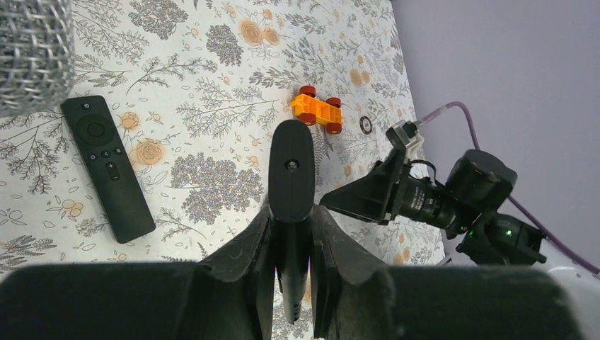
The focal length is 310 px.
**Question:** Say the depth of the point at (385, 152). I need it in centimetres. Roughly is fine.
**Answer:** roughly 68 cm

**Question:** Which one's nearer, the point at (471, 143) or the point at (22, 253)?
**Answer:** the point at (22, 253)

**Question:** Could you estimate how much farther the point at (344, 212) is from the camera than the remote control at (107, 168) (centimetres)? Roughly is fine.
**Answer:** roughly 12 cm

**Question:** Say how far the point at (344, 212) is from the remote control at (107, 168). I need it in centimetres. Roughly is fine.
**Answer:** roughly 28 cm

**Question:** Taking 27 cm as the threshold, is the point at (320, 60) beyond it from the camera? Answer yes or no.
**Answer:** yes

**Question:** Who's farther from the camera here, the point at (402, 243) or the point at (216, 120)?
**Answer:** the point at (402, 243)

